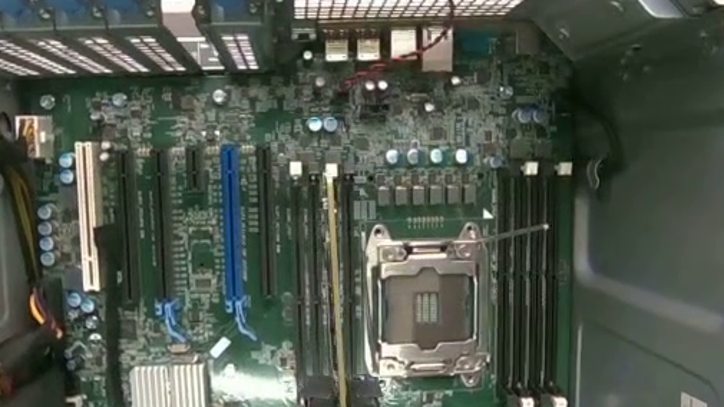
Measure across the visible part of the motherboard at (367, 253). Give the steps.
Real size ≈ 32.3 cm
Endpoints: (47, 272), (569, 242)
Size in pixels = √((569 - 47)² + (272 - 242)²) = 523 px
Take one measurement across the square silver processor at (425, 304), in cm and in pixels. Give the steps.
Real size ≈ 8.5 cm
Endpoints: (425, 240), (427, 376)
Size in pixels = √((427 - 425)² + (376 - 240)²) = 136 px
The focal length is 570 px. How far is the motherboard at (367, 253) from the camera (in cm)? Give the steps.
Distance from the camera = focal length × real size / size in pixels = 570 × 32.3 / 523 = 35.2 cm
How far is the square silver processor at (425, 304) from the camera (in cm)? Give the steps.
Distance from the camera = focal length × real size / size in pixels = 570 × 8.5 / 136 = 35.6 cm
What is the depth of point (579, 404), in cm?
35.4
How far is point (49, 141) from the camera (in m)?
0.33
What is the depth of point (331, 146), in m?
0.34
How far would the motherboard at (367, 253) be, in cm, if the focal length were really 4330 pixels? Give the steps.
Distance from the camera = focal length × real size / size in pixels = 4330 × 32.3 / 523 = 267.4 cm
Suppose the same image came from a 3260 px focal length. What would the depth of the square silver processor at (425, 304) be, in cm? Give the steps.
Distance from the camera = focal length × real size / size in pixels = 3260 × 8.5 / 136 = 203.8 cm
